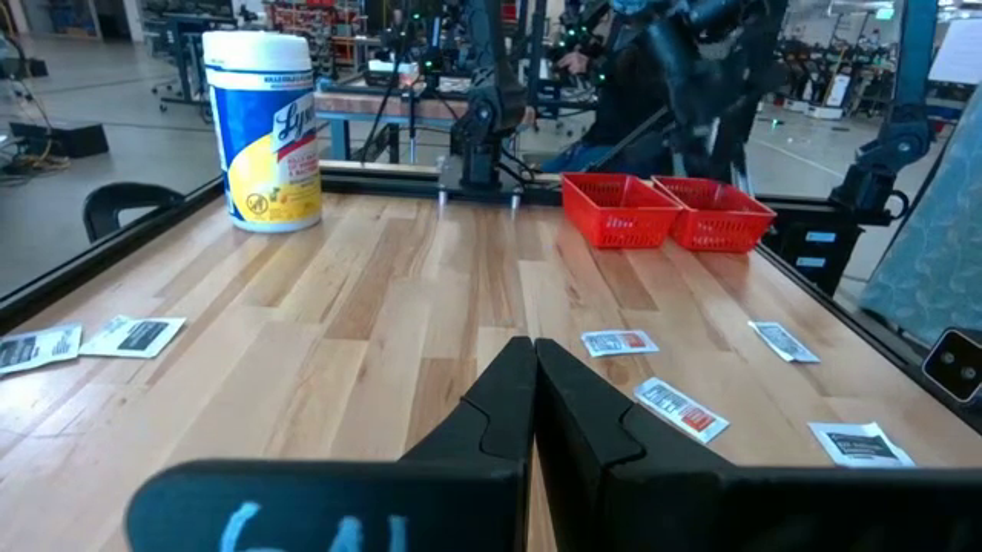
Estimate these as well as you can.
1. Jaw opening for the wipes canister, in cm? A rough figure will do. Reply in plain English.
Roughly 10 centimetres.
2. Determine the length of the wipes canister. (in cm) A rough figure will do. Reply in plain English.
I'd guess 21 centimetres.
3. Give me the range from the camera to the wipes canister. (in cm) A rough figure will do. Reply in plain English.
50 centimetres from the camera.
